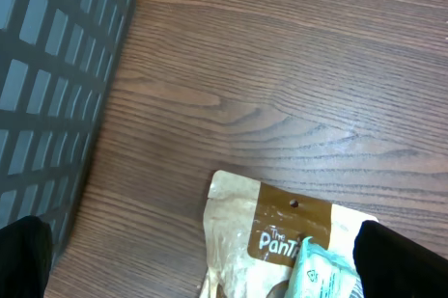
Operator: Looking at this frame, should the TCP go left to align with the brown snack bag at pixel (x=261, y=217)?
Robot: no
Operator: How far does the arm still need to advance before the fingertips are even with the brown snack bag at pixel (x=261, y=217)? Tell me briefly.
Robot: 13.8cm from the fingertips.
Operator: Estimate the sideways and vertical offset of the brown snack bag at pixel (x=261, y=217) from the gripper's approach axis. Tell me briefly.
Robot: It's 5.4cm to the right and 11.8cm down.
